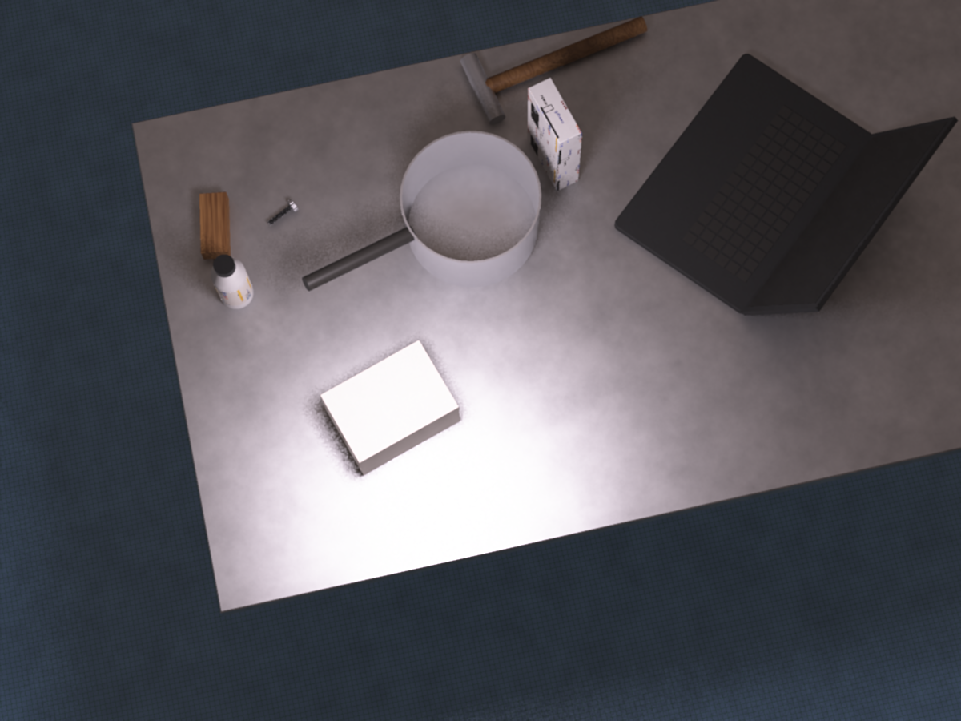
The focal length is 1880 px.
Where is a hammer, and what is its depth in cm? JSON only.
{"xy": [540, 65], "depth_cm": 280.1}
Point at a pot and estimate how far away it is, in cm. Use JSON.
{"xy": [460, 212], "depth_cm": 276.0}
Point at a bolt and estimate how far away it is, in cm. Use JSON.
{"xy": [283, 211], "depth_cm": 275.6}
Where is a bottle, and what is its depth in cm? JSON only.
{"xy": [231, 282], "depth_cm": 263.5}
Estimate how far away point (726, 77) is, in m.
2.804
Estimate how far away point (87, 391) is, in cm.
353.3
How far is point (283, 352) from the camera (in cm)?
270.9
